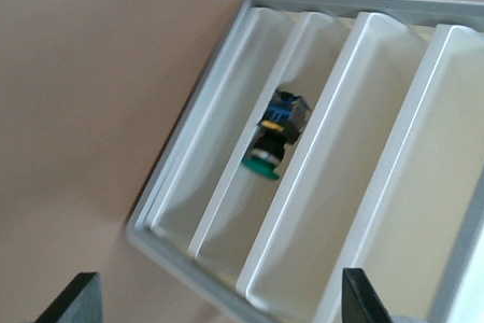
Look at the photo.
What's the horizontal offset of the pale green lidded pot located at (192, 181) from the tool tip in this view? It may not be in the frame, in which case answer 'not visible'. not visible
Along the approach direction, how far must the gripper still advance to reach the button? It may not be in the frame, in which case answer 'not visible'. Roughly 211 millimetres.
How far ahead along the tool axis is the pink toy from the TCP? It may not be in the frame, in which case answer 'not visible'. not visible
